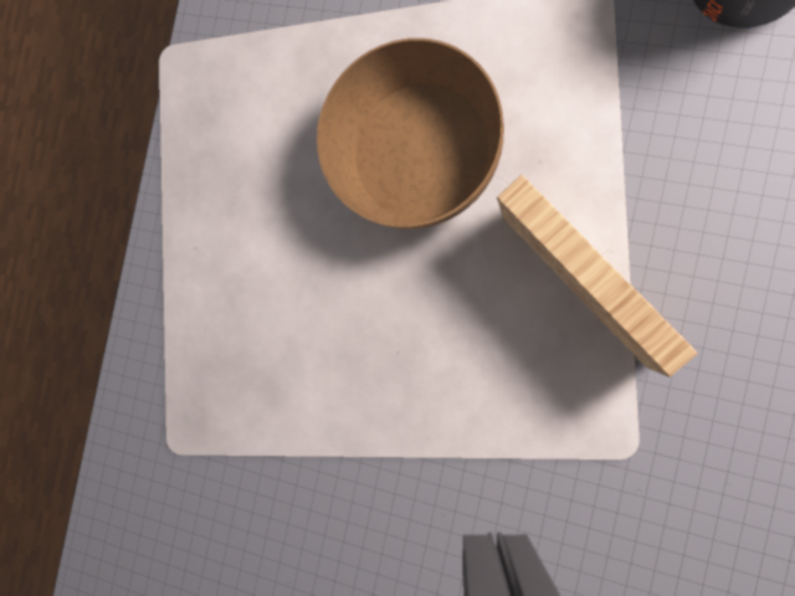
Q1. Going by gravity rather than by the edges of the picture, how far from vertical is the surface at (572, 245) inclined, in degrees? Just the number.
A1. 90

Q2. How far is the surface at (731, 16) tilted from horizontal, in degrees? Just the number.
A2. 90

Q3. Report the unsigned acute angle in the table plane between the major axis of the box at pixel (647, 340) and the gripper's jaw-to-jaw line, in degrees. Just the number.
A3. 48

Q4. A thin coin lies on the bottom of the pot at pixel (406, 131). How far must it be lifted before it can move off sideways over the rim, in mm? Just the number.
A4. 45

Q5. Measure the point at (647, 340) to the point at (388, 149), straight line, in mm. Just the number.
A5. 223

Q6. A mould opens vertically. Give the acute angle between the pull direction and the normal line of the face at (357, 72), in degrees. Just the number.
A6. 85

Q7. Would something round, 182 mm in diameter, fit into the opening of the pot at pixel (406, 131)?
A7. no

